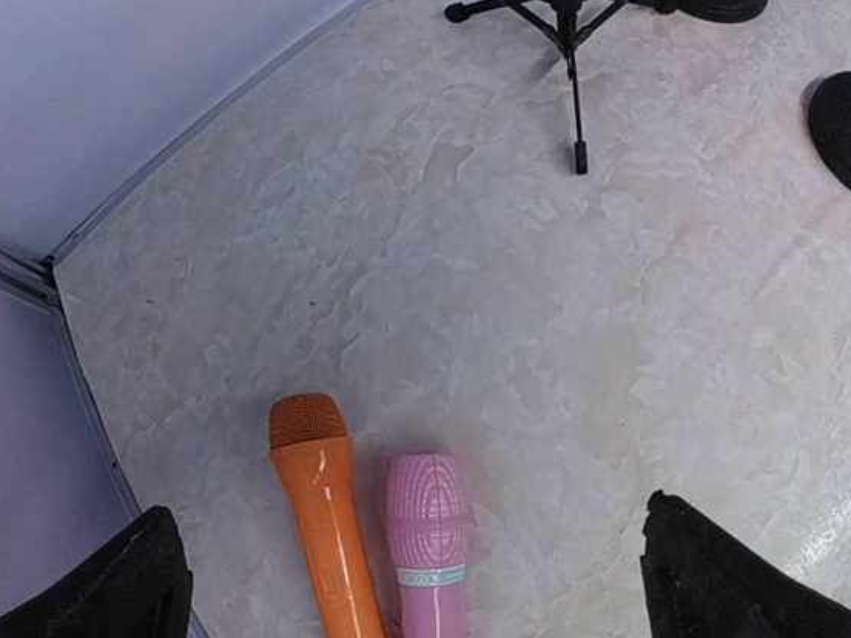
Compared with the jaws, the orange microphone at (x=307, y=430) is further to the left in the image.
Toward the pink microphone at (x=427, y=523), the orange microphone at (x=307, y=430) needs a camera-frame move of 6.4 cm right, 4.0 cm down and 3.0 cm back.
